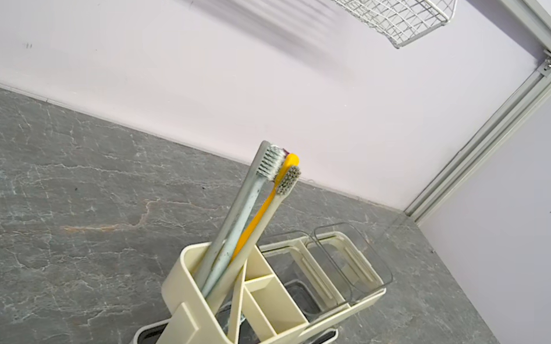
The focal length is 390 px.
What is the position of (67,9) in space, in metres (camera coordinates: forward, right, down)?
(0.468, -0.241, -0.172)

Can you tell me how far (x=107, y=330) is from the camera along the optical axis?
0.987 ft

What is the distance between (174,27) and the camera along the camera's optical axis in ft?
1.712

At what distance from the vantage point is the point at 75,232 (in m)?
0.356

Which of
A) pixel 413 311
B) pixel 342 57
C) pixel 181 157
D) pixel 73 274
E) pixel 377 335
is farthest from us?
pixel 342 57

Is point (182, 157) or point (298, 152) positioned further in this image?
point (298, 152)

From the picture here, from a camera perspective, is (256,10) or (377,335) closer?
(377,335)

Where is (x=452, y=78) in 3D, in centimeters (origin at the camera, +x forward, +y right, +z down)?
(73.6, 31.1, -15.0)

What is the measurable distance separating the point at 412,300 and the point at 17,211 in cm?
54.5

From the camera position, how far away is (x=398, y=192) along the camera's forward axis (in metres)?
0.870

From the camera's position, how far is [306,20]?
58.2 cm

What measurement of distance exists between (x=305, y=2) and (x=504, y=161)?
516mm

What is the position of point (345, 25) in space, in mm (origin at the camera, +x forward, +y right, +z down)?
(609, 100, -195)

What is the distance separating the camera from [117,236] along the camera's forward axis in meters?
0.381

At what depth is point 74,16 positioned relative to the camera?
47.5 cm

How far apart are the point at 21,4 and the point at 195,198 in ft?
0.907

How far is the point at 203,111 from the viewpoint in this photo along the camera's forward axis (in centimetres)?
59.8

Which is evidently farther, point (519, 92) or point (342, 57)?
point (519, 92)

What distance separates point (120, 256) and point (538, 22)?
2.321 ft

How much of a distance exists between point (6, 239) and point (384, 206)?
744 mm

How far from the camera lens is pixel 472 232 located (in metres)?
0.810

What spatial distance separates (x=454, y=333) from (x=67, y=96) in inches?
25.54

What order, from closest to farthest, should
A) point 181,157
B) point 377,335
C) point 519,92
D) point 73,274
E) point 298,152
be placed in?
point 73,274 → point 377,335 → point 181,157 → point 298,152 → point 519,92
